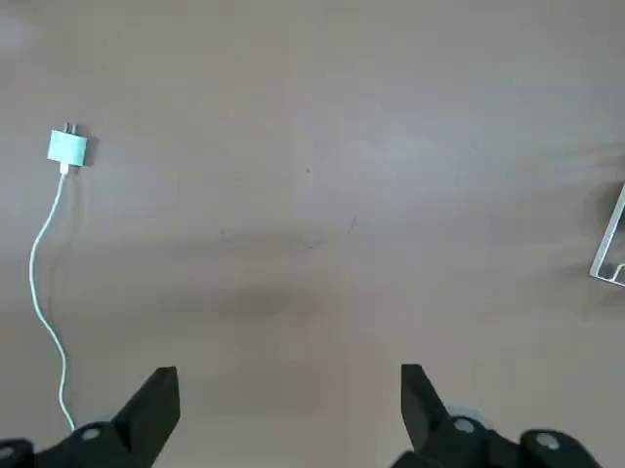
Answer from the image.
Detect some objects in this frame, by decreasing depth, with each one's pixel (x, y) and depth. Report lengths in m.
1. white charger with cable: [66, 147], 0.540 m
2. silver metal frame: [601, 269], 0.537 m

